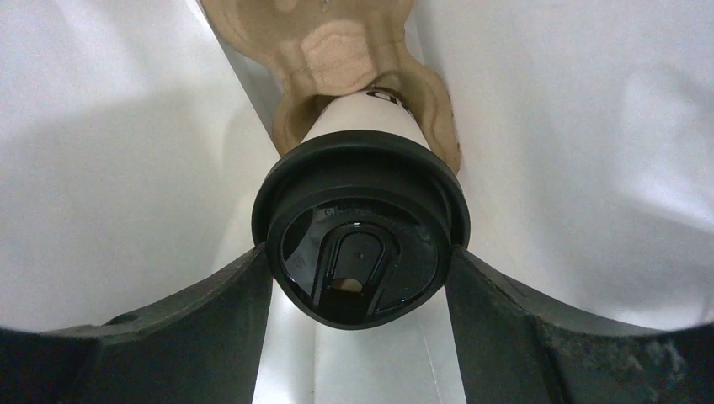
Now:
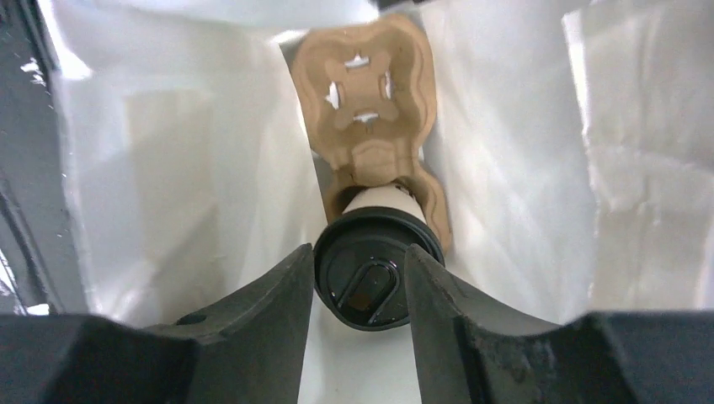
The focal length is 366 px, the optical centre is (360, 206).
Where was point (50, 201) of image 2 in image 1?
out of view
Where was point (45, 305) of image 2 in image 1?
out of view
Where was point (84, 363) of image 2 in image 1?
on the gripper
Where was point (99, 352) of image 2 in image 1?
on the gripper
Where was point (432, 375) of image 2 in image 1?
on the gripper
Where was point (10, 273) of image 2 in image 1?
out of view
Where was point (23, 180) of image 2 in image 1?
out of view
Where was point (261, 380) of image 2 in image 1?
on the gripper
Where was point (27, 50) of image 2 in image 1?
out of view
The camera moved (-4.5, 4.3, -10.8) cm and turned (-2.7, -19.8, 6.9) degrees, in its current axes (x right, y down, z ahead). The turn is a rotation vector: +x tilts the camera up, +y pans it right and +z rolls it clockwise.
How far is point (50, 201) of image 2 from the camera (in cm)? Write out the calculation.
Same point in image 1: out of view, so can't triangulate
Depth: about 25.7 cm
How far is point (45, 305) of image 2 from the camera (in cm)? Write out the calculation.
Same point in image 1: out of view, so can't triangulate
Depth: about 27.1 cm
